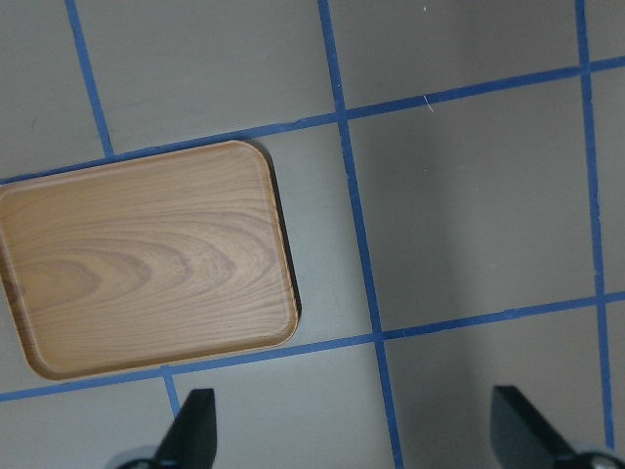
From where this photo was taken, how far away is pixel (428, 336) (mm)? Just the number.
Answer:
499
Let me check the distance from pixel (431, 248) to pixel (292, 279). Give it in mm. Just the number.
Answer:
151
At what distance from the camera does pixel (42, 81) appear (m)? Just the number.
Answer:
0.46
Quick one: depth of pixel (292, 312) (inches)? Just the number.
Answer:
19
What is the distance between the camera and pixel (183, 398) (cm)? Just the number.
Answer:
52
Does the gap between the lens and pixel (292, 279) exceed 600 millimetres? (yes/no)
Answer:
No
